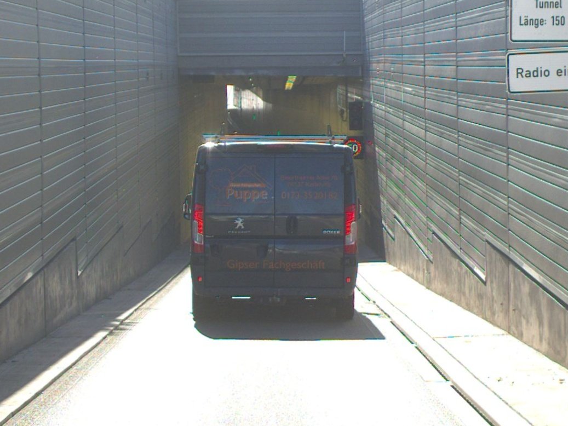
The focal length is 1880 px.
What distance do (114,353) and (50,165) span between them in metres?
2.11

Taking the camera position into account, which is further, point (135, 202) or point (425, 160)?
point (425, 160)

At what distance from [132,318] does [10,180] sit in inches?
256

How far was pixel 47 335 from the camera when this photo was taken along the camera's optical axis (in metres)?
18.5

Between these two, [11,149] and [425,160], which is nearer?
[11,149]

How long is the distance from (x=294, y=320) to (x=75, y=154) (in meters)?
3.73

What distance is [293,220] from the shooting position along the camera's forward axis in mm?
21988

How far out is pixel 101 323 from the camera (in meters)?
21.5

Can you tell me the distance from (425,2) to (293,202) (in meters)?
11.3

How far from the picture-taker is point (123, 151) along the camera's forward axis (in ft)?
90.8

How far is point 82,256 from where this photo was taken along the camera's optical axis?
22.0 m

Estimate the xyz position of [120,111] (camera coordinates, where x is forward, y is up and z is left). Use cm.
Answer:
(2736, 147, 238)

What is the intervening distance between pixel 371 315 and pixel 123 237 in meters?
5.16

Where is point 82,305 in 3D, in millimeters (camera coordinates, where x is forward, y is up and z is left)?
(21918, -1081, 2351)

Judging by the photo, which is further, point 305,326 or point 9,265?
point 305,326

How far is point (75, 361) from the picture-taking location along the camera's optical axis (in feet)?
55.2

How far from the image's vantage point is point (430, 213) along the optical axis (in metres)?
32.4

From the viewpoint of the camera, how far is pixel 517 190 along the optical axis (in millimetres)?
20166

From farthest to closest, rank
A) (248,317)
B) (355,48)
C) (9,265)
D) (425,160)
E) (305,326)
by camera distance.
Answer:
1. (355,48)
2. (425,160)
3. (248,317)
4. (305,326)
5. (9,265)

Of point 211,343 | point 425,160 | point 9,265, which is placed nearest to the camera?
point 9,265

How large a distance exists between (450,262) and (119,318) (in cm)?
747

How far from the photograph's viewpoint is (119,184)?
26.9 metres

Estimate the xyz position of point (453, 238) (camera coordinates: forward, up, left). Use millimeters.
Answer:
(28071, -377, -2532)
